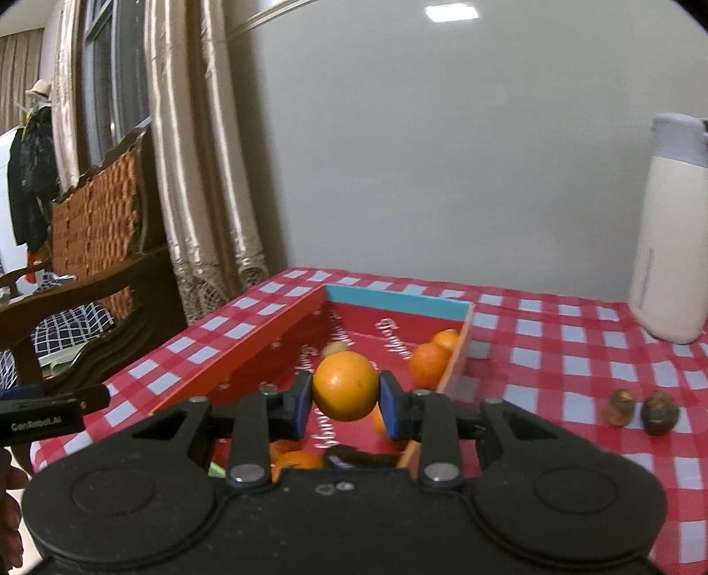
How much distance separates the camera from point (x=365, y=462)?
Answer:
The range from the camera to point (x=365, y=462) is 0.157 m.
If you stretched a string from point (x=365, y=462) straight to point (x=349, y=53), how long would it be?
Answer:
Measured in 3D, the distance from point (x=365, y=462) to point (x=349, y=53) is 0.572 m.
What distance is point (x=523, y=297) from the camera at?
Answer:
The scene depth at point (x=523, y=297) is 0.405 m.
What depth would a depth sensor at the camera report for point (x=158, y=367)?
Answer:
Along the camera's viewing axis, point (x=158, y=367) is 0.346 m out.
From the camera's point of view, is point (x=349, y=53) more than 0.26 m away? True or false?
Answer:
True.
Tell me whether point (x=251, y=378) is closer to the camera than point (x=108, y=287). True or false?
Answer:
True.
